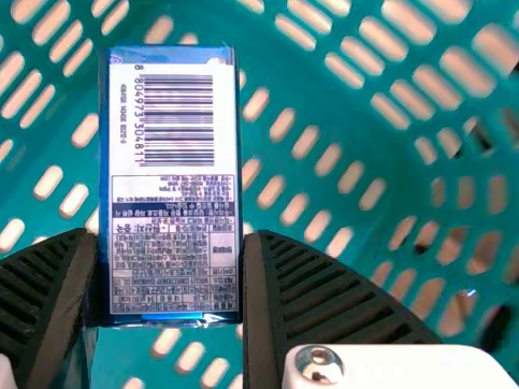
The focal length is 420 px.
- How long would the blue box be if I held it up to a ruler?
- 7.7 cm.
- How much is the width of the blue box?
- 3.9 cm.
